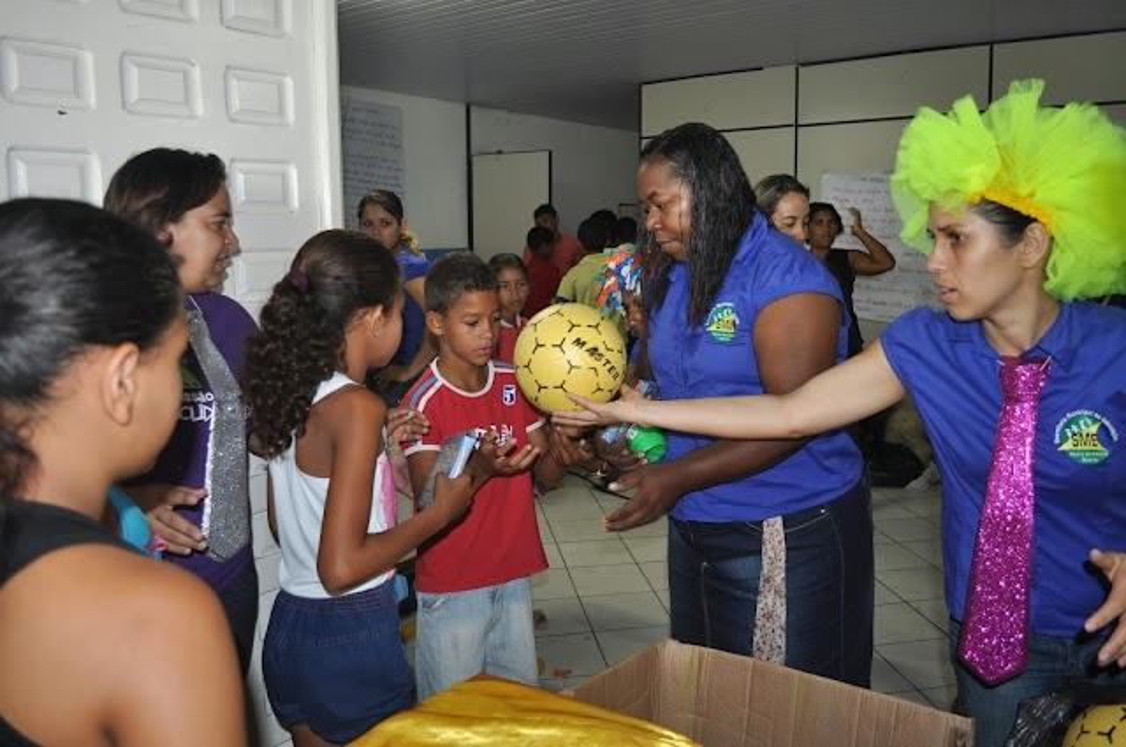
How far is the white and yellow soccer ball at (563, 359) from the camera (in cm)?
198.0
